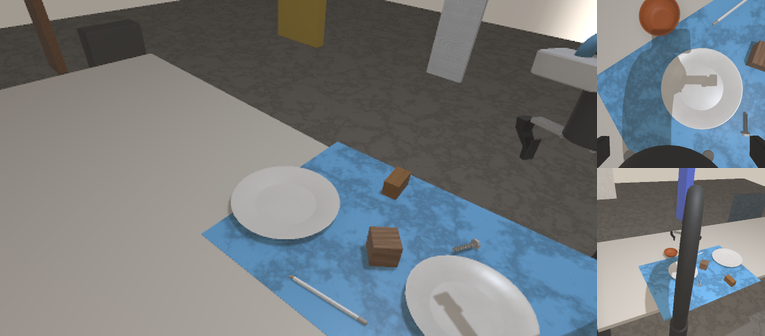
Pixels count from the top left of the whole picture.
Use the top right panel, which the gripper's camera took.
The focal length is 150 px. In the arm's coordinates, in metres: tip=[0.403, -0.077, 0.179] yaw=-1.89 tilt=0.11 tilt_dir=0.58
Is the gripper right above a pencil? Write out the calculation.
Pencil: at (734, 7)
Where the gripper would land: (696, 101)
Gap right in the image ≈ 0.097 m
Gap up in the image ≈ 0.231 m
Image right, in the arm's axes = (cos(yaw), sin(yaw)) = (cos(-1.89), sin(-1.89)) = (-0.314, -0.949)
Image up, in the arm's axes = (-sin(yaw), cos(yaw)) = (0.949, -0.314)
Move = gap right · image right + gap up · image up = 0.097 · (-0.314, -0.949) + 0.231 · (0.949, -0.314) = (0.189, -0.165) m
Target = tip + move = (0.403, -0.077) + (0.189, -0.165) = (0.592, -0.242) m
Length of the move = √(0.189² + (-0.165)²) = 0.251 m
Lined up (within 0.02 m)? 0.251 ≥ 0.02, so no
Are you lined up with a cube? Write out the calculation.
Cube: at (764, 56)
Where the gripper would land: (696, 101)
Gap right in the image ≈ 0.148 m
Gap up in the image ≈ 0.101 m
Image right, in the arm's axes = (cos(yaw), sin(yaw)) = (cos(-1.89), sin(-1.89)) = (-0.314, -0.949)
Image up, in the arm's axes = (-sin(yaw), cos(yaw)) = (0.949, -0.314)
Move = gap right · image right + gap up · image up = 0.148 · (-0.314, -0.949) + 0.101 · (0.949, -0.314) = (0.049, -0.172) m
Target = tip + move = (0.403, -0.077) + (0.049, -0.172) = (0.452, -0.249) m
Length of the move = √(0.049² + (-0.172)²) = 0.179 m
Lined up (within 0.02 m)? 0.179 ≥ 0.02, so no
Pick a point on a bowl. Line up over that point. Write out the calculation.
Bowl: at (659, 14)
Where the gripper would land: (696, 101)
Gap right in the image ≈ -0.095 m
Gap up in the image ≈ 0.227 m
Image right, in the arm's axes = (cos(yaw), sin(yaw)) = (cos(-1.89), sin(-1.89)) = (-0.314, -0.949)
Image up, in the arm's axes = (-sin(yaw), cos(yaw)) = (0.949, -0.314)
Move = gap right · image right + gap up · image up = -0.095 · (-0.314, -0.949) + 0.227 · (0.949, -0.314) = (0.245, 0.019) m
Target = tip + move = (0.403, -0.077) + (0.245, 0.019) = (0.648, -0.058) m
Length of the move = √(0.245² + 0.019²) = 0.246 m
Lined up before moving (within 0.02 m)? 0.246 ≥ 0.02, so no
